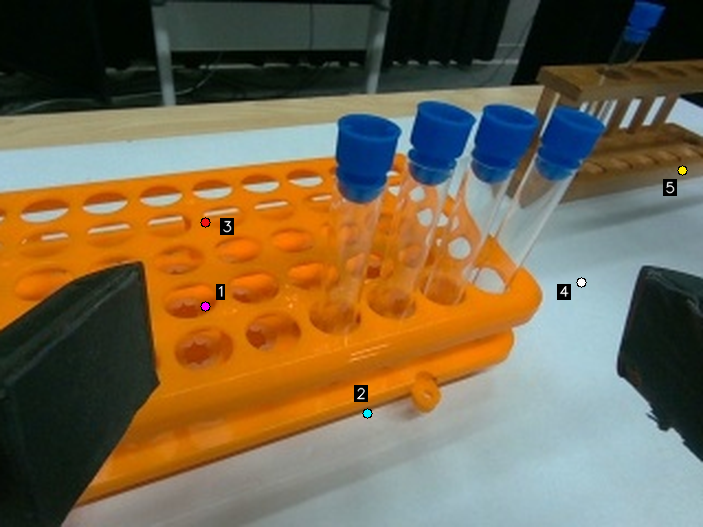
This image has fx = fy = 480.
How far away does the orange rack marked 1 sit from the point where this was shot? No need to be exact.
17 cm
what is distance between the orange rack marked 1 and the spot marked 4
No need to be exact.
22 cm
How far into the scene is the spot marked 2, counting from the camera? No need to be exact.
19 cm
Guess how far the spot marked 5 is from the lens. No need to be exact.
39 cm
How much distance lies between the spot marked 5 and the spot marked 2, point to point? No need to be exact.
35 cm
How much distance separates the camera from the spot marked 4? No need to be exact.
28 cm
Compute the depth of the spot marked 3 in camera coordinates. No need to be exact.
20 cm
